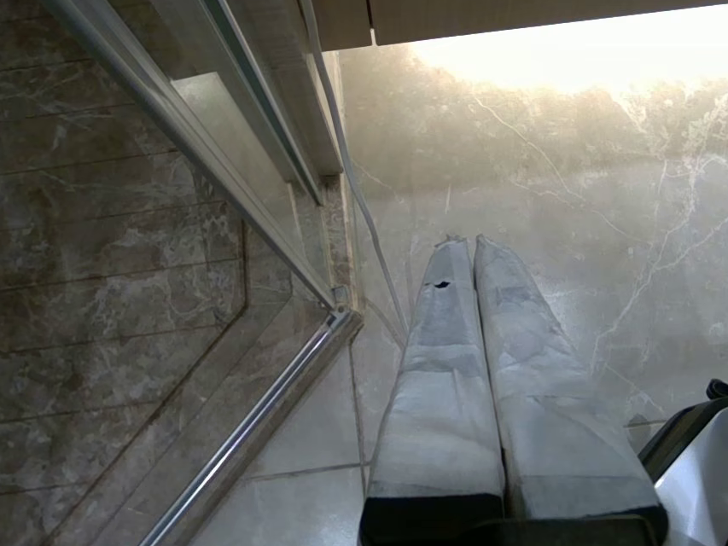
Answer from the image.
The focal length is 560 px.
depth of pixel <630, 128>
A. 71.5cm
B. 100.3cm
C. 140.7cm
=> A
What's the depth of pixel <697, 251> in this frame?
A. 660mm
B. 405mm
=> A
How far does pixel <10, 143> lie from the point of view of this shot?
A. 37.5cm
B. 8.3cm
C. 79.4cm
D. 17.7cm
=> C
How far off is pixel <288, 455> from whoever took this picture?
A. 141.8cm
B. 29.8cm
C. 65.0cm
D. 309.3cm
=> C
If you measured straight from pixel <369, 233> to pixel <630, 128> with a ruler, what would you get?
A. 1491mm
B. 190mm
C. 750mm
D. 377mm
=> D
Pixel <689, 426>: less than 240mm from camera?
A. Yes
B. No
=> B
